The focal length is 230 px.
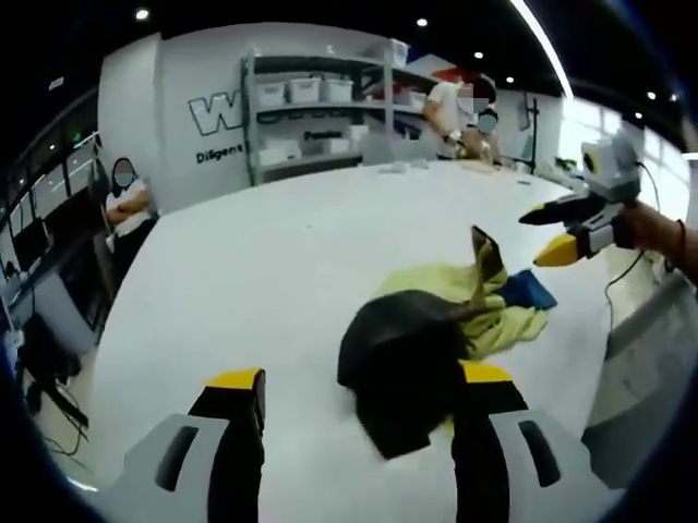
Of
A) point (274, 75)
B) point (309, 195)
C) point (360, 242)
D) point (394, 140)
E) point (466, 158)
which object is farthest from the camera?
point (274, 75)

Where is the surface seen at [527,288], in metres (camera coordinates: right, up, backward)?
(0.236, -0.037, -0.248)

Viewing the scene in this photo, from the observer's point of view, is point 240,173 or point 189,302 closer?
point 189,302

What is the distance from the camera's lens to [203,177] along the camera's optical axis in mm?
1984

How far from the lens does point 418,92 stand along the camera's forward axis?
2.821 metres

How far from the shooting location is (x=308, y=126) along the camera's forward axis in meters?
2.431

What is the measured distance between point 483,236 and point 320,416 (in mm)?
238

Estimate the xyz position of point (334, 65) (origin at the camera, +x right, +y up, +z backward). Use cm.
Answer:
(-21.8, 221.6, -193.0)

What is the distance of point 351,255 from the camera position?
39.4 cm

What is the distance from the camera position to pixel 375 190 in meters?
0.753

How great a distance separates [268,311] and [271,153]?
197.4 cm

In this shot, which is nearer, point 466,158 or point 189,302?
point 189,302

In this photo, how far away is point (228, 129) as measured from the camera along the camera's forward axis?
192.4 cm

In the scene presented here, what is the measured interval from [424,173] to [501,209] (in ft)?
1.660

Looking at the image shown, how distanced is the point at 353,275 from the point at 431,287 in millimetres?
170

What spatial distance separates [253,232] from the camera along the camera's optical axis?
0.496 metres

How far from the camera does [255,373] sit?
0.298 ft

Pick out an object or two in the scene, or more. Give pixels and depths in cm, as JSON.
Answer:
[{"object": "white table", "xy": [217, 271], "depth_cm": 36.4}]
